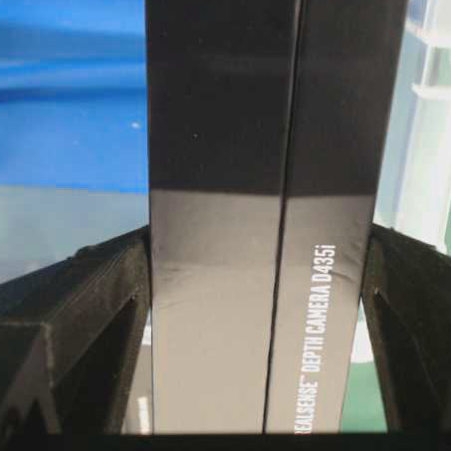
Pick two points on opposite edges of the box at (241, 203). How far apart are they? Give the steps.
Physical size: about 5.0 cm
Edges: (150, 203), (374, 203)
Size in pixels = 374 - 150 = 224 px
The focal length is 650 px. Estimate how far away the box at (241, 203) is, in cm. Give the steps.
Distance = focal length * physical size / size in pixels = 650 * 5.0 / 224 = 14.5 cm
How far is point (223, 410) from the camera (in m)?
0.175
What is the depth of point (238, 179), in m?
0.143
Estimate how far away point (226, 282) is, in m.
0.155
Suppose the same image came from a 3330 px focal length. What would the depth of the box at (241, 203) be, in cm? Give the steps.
Distance = focal length * physical size / size in pixels = 3330 * 5.0 / 224 = 74.3 cm
